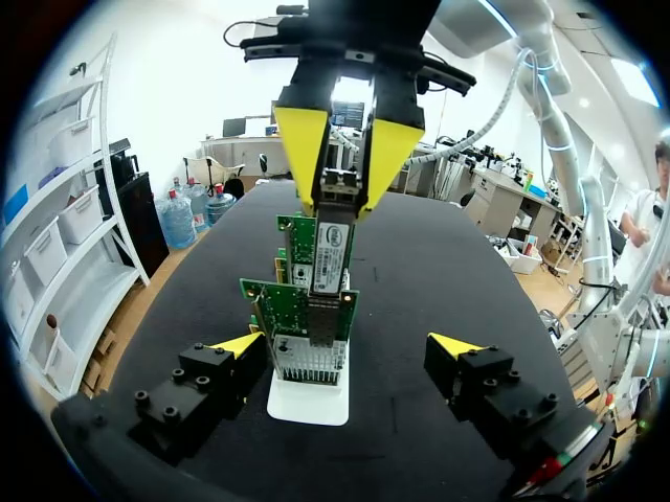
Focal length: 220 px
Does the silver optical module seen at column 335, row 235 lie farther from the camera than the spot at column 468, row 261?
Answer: No.
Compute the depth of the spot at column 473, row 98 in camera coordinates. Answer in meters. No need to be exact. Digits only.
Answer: 2.0
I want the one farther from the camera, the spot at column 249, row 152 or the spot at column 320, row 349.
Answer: spot at column 249, row 152
